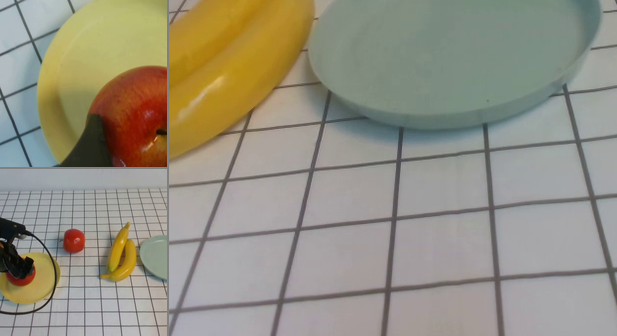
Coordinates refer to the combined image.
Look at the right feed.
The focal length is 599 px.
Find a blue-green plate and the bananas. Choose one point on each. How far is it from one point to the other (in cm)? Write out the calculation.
Blue-green plate: at (454, 39), depth ≈ 40.0 cm
Bananas: at (236, 69), depth ≈ 35.3 cm
Difference in the image plane ≈ 12.9 cm
Depth difference = 40.0 - 35.3 = 4.7 cm
Total distance = sqrt(difference in the image plane^2 + depth difference^2) = sqrt(12.9^2 + 4.7^2) = 13.7 cm
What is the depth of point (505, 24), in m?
0.406
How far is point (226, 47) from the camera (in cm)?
38.8
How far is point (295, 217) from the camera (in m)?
0.303
